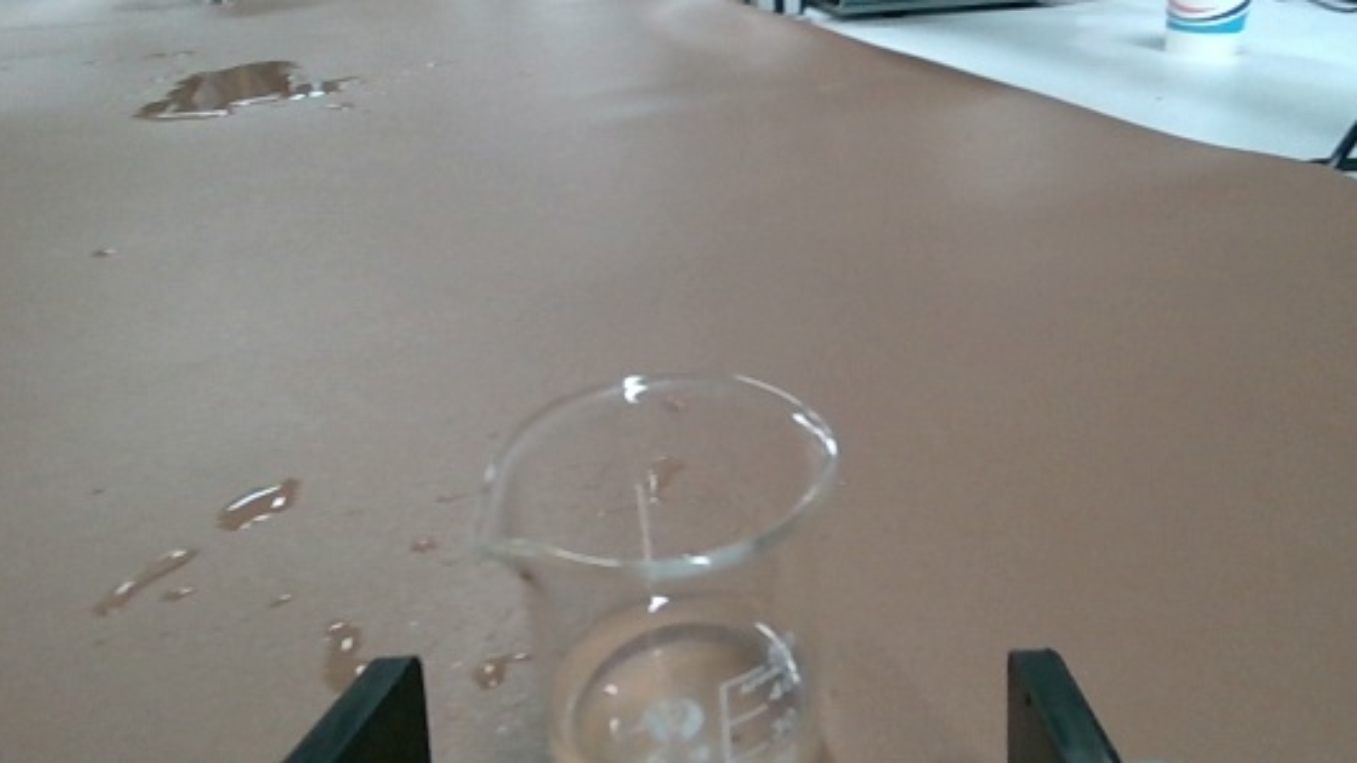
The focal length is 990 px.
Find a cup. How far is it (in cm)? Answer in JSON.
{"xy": [654, 503], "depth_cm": 23.4}
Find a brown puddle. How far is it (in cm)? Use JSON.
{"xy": [205, 95], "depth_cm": 63.5}
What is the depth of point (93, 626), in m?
0.201
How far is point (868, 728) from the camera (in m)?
0.174
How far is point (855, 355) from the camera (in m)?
0.298
